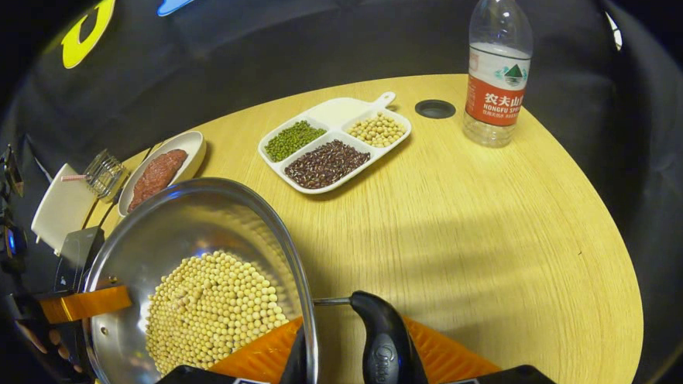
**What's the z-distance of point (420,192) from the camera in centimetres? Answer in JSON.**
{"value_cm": 21.1}

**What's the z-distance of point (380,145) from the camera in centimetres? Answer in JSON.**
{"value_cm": 24.6}

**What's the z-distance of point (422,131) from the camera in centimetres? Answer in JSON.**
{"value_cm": 27.5}

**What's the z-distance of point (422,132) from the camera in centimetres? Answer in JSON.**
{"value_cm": 27.4}

